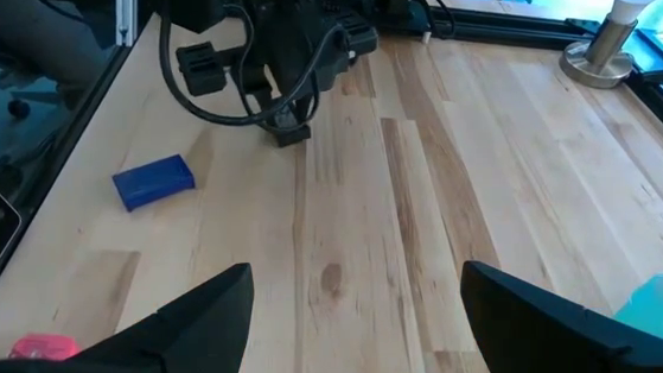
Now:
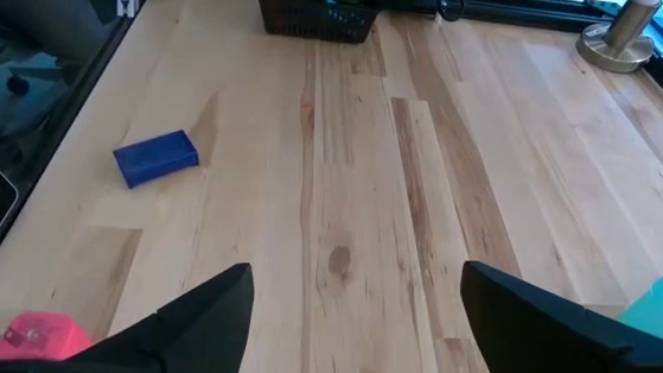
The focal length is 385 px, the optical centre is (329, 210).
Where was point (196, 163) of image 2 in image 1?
[192, 186]
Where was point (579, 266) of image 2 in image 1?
[564, 278]
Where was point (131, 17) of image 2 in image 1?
[129, 46]
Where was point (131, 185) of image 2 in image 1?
[129, 209]
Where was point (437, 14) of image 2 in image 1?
[424, 36]
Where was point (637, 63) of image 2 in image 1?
[618, 79]
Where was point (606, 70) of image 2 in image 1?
[589, 86]
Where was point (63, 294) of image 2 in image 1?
[64, 315]
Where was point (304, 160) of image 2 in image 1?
[296, 181]
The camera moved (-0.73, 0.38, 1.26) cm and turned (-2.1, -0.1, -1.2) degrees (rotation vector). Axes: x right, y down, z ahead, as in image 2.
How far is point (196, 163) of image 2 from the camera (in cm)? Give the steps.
In image 1: (192, 186)
Lens distortion: small
Corrected for the turn = (192, 186) rotated by (2.1, 0.1, 1.2) degrees = (193, 169)
Disparity in y = 169 - 163 = 6 px, too small to triangulate
Depth: about 34.2 cm
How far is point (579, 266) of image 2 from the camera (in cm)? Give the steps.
In image 1: (564, 278)
Lens distortion: small
Corrected for the turn = (564, 278) rotated by (2.1, 0.1, 1.2) degrees = (562, 268)
Disparity in x = 562 - 579 = -17 px
Pixels from centre = 562 - 329 = 233 px
Depth = (focal length * move right - pixels from centre * move ahead) / disparity = (385 * (-0.73) - 233 * 1.26) / (-17) = (-281.05 - 293.58) / (-17) = -574.63 / (-17) = 33.8 cm
